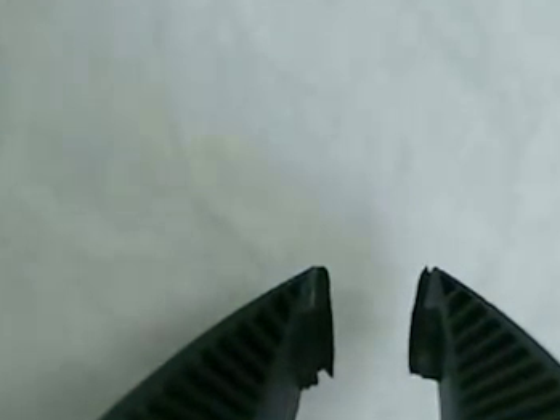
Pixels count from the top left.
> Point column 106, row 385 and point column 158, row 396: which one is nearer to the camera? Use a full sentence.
Point column 106, row 385 and point column 158, row 396 differ in depth, and the closer of them is point column 158, row 396.
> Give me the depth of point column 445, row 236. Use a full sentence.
Point column 445, row 236 appears at a camera distance of 5.6 inches.
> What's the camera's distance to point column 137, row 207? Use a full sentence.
In this image, the depth of point column 137, row 207 is roughly 5.6 inches.
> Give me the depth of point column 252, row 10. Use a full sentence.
From where the picture was taken, point column 252, row 10 is about 5.6 inches away.
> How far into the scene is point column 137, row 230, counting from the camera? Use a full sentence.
Along the camera's viewing axis, point column 137, row 230 is 5.6 inches out.
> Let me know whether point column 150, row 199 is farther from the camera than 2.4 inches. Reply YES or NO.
YES.
